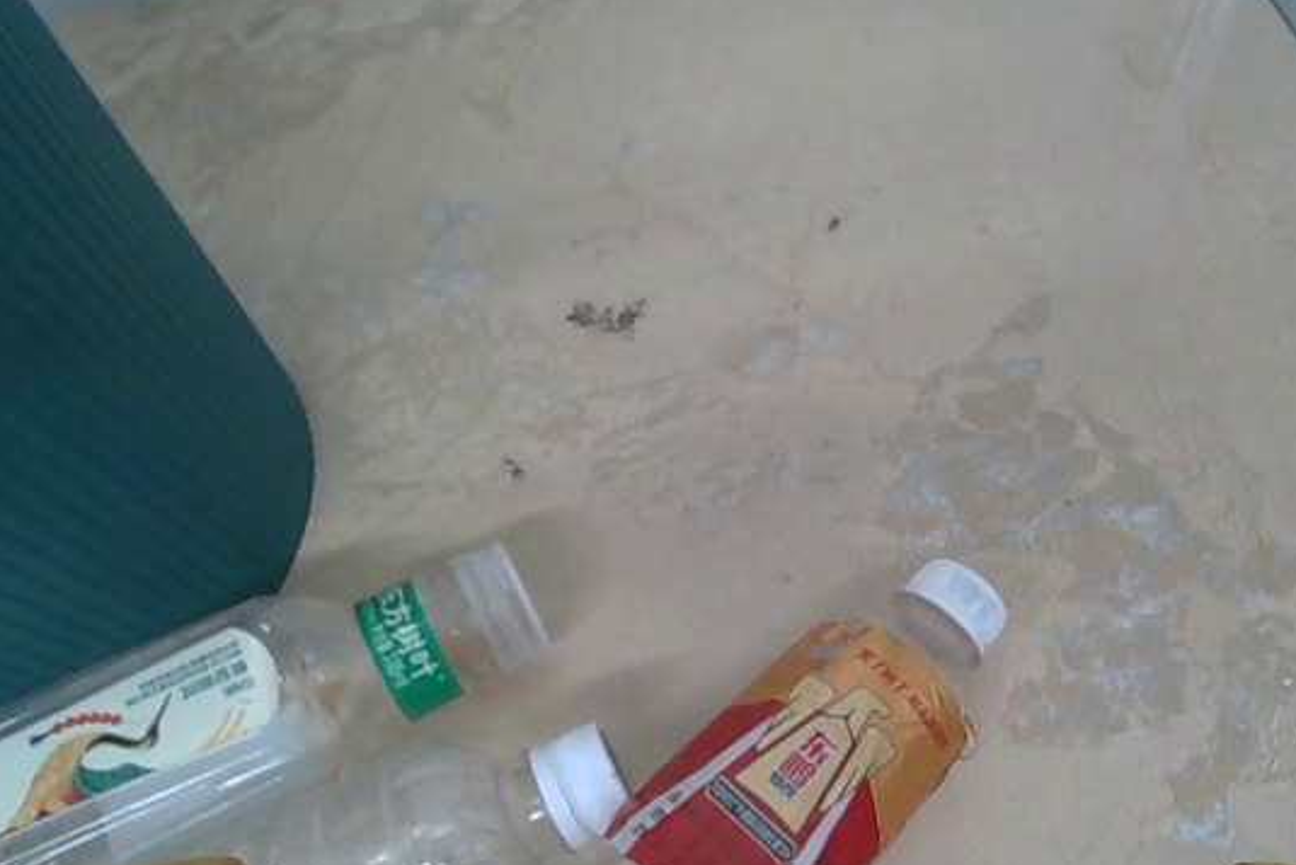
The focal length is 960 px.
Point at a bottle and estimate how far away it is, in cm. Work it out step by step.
Location: (83, 781)
Endpoints: (195, 626), (268, 798)
Apparent span = sqrt((268 - 195)**2 + (798 - 626)**2) = 187 px
True span ~ 5.3 cm
Distance from the camera = focal length * true span / apparent span = 960 * 5.3 / 187 = 27.2 cm
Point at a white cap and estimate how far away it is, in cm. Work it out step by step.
Location: (577, 776)
Endpoints: (544, 803), (616, 770)
Apparent span = sqrt((616 - 544)**2 + (803 - 770)**2) = 79 px
True span ~ 2.1 cm
Distance from the camera = focal length * true span / apparent span = 960 * 2.1 / 79 = 25.5 cm
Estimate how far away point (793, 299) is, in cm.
37.4
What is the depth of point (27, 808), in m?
0.247
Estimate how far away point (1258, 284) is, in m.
0.359
